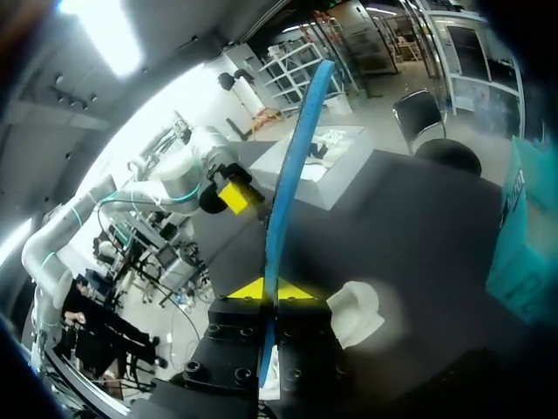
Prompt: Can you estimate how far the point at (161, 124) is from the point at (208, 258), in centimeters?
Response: 130

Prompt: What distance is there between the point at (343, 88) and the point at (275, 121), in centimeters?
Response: 237

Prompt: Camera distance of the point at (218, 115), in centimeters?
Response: 414

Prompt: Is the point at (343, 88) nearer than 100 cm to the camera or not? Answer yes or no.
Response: No

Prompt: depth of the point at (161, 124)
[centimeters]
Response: 123

